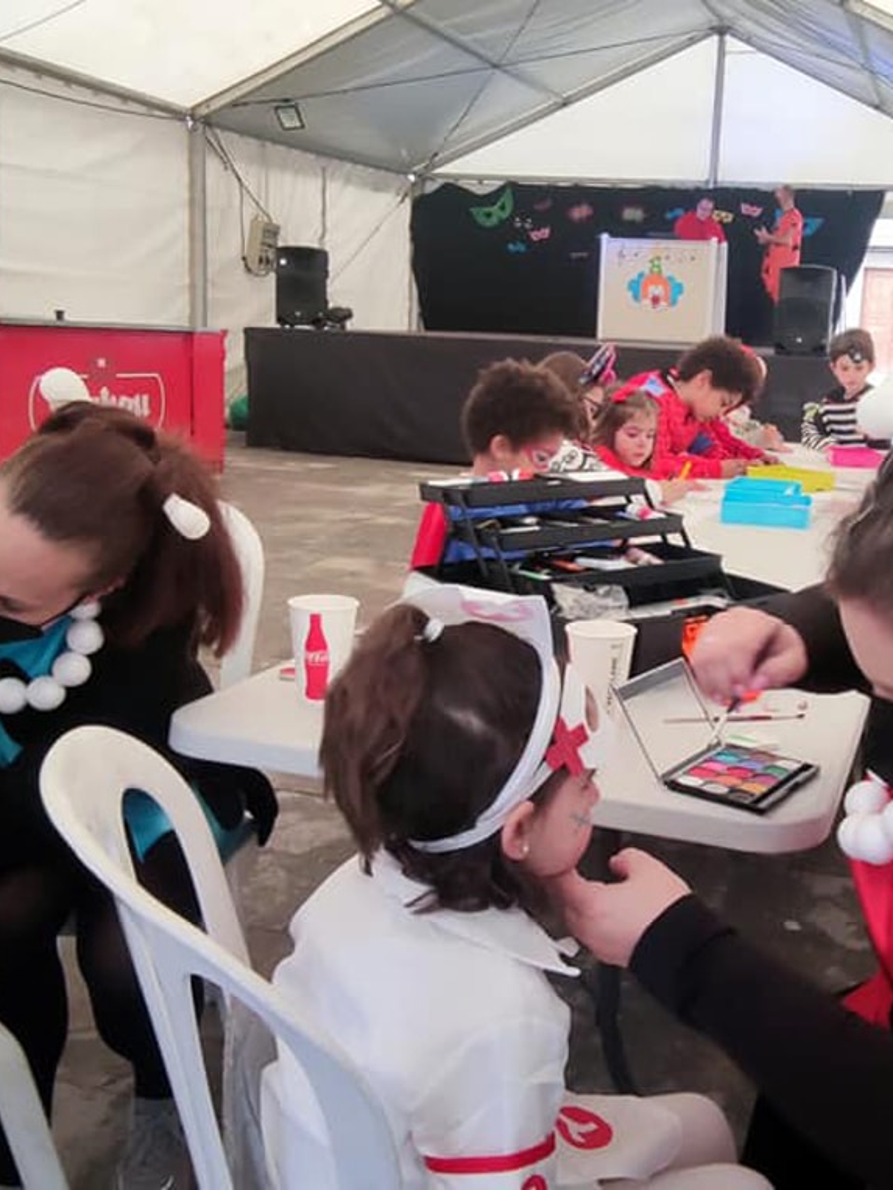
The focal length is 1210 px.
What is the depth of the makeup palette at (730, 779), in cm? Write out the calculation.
Endpoints: (662, 781), (817, 768)
Actual size ≈ 16.9 cm
Size in pixels = √((817 − 662)² + (781 − 768)²) = 156 px
Depth = focal length × actual size / size in pixels = 1210 × 16.9 / 156 = 131.1 cm
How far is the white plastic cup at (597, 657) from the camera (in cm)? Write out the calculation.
Endpoints: (600, 619), (600, 706)
Actual size ≈ 10.9 cm
Size in pixels = 706 − 619 = 87 px
Depth = focal length × actual size / size in pixels = 1210 × 10.9 / 87 = 151.6 cm
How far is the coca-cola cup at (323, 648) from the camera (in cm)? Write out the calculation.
Endpoints: (320, 593), (320, 703)
Actual size ≈ 14.7 cm
Size in pixels = 703 − 593 = 110 px
Depth = focal length × actual size / size in pixels = 1210 × 14.7 / 110 = 161.7 cm
